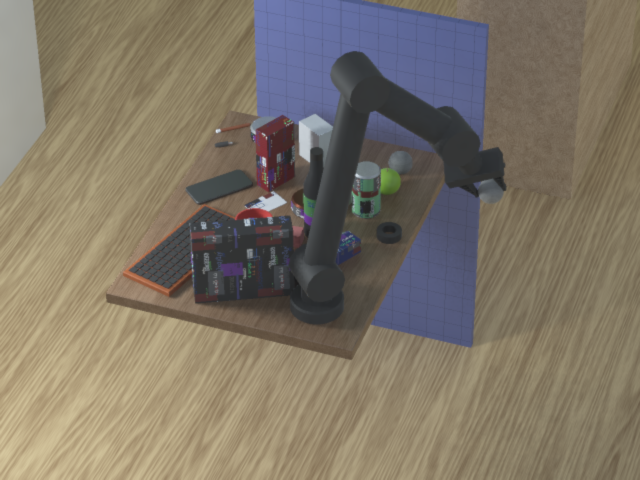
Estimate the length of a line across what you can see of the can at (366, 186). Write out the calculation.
Physical size ≈ 13.4 cm
Edges: (366, 161), (366, 218)
Size in pixels = 218 − 161 = 57 px
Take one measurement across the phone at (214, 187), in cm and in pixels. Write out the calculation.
Physical size ≈ 14.8 cm
Edges: (190, 196), (247, 177)
Size in pixels = √((247 − 190)² + (196 − 177)²) = 60 px
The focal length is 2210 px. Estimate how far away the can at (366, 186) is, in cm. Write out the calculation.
Distance from the camera = focal length × physical size ÷ size in pixels = 2210 × 13.4 ÷ 57 = 519.5 cm
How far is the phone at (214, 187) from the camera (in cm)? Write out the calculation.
Distance from the camera = focal length × physical size ÷ size in pixels = 2210 × 14.8 ÷ 60 = 545.1 cm
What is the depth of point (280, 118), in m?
5.13
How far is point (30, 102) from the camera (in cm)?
656.1
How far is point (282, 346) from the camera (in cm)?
593.0
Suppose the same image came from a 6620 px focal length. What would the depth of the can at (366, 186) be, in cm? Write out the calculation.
Distance from the camera = focal length × physical size ÷ size in pixels = 6620 × 13.4 ÷ 57 = 1556.3 cm
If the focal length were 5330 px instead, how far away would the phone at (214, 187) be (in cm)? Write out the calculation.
Distance from the camera = focal length × physical size ÷ size in pixels = 5330 × 14.8 ÷ 60 = 1314.7 cm
